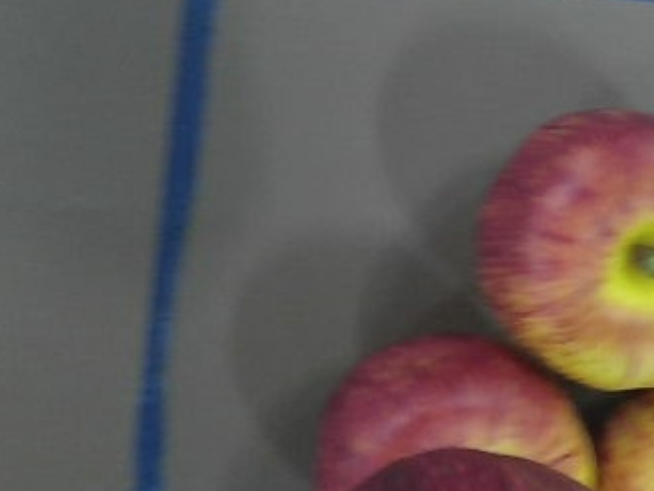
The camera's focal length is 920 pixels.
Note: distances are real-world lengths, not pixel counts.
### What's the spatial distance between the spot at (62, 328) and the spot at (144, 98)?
2.8 inches

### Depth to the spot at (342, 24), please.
10.3 inches

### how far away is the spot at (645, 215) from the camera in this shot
8.4 inches

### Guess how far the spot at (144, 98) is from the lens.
10.4 inches

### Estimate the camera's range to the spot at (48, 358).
10.9 inches

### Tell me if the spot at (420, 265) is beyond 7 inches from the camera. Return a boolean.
true

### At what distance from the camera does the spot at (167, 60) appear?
10.3 inches

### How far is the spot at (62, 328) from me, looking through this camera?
10.8 inches

